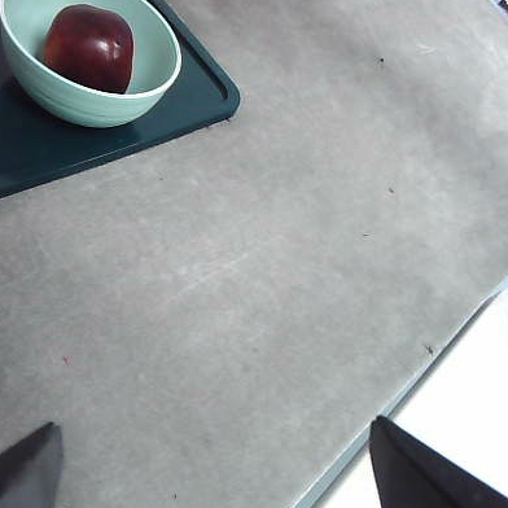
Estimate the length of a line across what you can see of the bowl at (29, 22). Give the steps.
True size ≈ 11.7 cm
Edges: (7, 55), (182, 55)
Apparent size = 182 - 7 = 175 px
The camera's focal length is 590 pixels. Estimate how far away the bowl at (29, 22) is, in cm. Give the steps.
Distance = focal length * true size / apparent size = 590 * 11.7 / 175 = 39.4 cm
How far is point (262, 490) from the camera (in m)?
0.345
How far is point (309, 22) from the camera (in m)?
0.626
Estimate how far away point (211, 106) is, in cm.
48.9
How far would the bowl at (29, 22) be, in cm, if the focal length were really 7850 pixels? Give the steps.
Distance = focal length * true size / apparent size = 7850 * 11.7 / 175 = 524.8 cm
